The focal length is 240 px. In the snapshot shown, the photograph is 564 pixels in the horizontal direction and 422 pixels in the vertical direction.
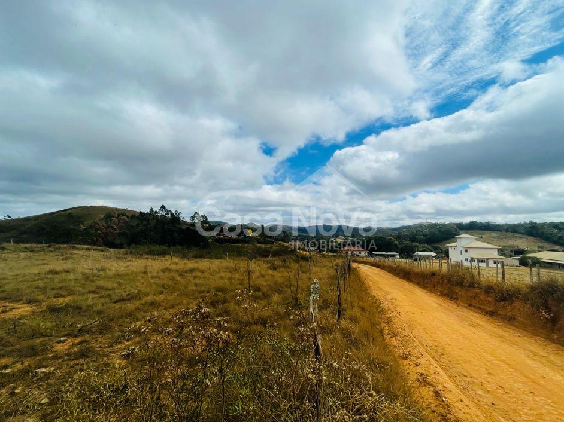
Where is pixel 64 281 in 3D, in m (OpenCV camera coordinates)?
(-11.09, 3.65, 12.65)

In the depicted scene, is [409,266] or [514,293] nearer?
[514,293]

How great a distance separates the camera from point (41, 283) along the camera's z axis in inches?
481

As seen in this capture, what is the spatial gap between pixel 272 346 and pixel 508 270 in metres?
26.2

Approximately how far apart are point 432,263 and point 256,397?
2291 centimetres

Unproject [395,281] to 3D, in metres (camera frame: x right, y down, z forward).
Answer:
(8.24, 5.20, 17.27)

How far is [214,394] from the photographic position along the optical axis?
9.61 feet

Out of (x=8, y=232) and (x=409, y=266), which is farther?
(x=8, y=232)

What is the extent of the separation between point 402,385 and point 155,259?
24.6 m

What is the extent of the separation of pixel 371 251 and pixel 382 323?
209 ft

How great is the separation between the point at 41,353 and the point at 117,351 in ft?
5.20

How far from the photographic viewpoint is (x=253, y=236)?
29895mm

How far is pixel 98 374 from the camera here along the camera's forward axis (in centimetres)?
389

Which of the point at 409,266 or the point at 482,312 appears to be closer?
the point at 482,312

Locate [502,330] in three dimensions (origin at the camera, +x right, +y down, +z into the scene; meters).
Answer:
(6.97, 3.82, 7.46)

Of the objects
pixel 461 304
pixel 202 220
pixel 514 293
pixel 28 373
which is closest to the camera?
pixel 28 373

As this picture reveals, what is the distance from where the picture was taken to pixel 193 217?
1843 inches

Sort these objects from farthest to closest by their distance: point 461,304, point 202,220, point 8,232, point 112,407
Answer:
point 8,232, point 202,220, point 461,304, point 112,407

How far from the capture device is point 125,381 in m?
2.83

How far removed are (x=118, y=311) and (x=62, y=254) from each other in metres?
26.2

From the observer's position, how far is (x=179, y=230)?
37902 millimetres

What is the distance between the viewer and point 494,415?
3.51 m

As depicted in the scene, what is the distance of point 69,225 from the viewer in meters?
60.0
